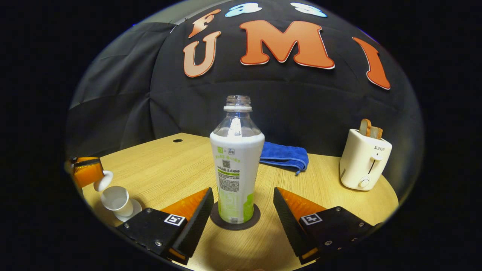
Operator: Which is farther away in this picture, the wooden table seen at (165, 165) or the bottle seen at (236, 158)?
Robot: the wooden table
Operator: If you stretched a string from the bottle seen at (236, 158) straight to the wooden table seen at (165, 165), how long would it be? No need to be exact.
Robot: about 13 inches
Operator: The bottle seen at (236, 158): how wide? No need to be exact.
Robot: about 2 inches
